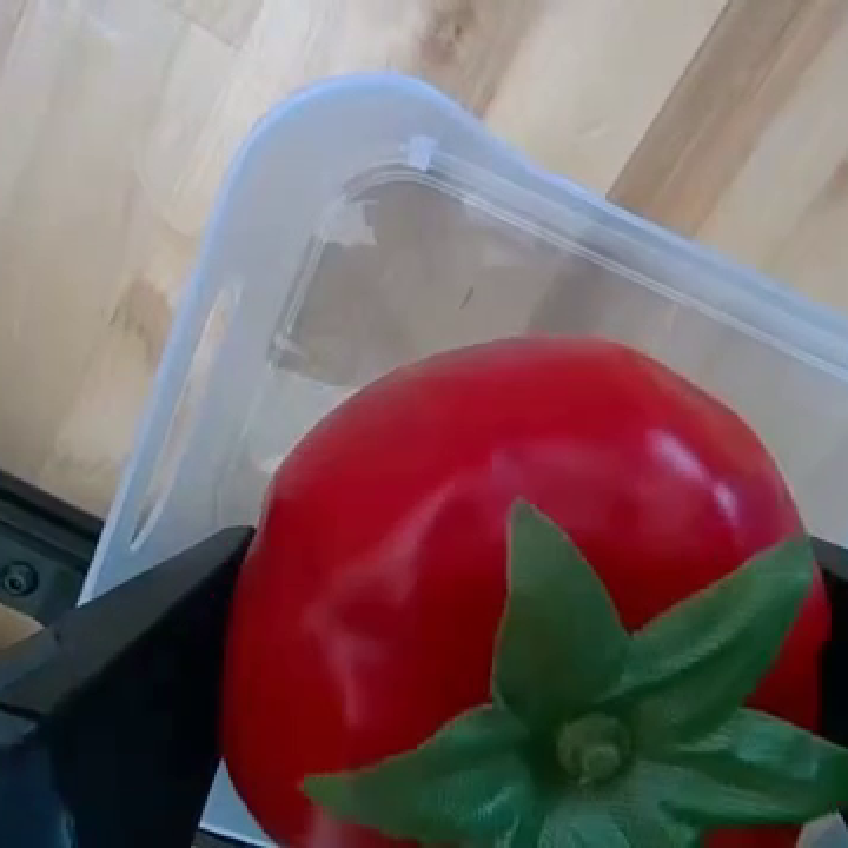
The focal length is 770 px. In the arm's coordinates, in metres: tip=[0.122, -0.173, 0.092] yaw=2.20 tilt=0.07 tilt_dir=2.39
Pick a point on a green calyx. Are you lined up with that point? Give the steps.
Green calyx: at (613, 752)
Spot straight below the gripper: (493, 564)
Offset right in the image ≈ 0.003 m
Offset up in the image ≈ 0.006 m (as if seen from straight overhead; perspective puts the point's pixel below the landing spot)
Image right, in the arm's axes = (cos(yaw), sin(yaw)) = (cos(2.20), sin(2.20)) = (-0.589, 0.808)
Image up, in the arm's axes = (-sin(yaw), cos(yaw)) = (-0.808, -0.589)
Move = offset right * image right + offset up * image up = 0.003 * (-0.589, 0.808) + 0.006 * (-0.808, -0.589) = (-0.007, -0.001) m
New position = tip + move = (0.122, -0.173) + (-0.007, -0.001) = (0.115, -0.174) m
Length of the move = sqrt((-0.007)^2 + (-0.001)^2) = 0.007 m
Lined up (within 0.02 m)? 0.007 < 0.02, so yes
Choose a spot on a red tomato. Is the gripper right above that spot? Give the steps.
Red tomato: at (554, 422)
Spot straight below the gripper: (493, 564)
Offset right in the image ≈ 0.002 m
Offset up in the image ≈ 0.030 m
Image right, in the arm's axes = (cos(yaw), sin(yaw)) = (cos(2.20), sin(2.20)) = (-0.589, 0.808)
Image up, in the arm's axes = (-sin(yaw), cos(yaw)) = (-0.808, -0.589)
Move = offset right * image right + offset up * image up = 0.002 * (-0.589, 0.808) + 0.030 * (-0.808, -0.589) = (-0.025, -0.016) m
New position = tip + move = (0.122, -0.173) + (-0.025, -0.016) = (0.097, -0.189) m
Length of the move = sqrt((-0.025)^2 + (-0.016)^2) = 0.030 m
Lined up (within 0.02 m)? 0.030 >= 0.02, so no
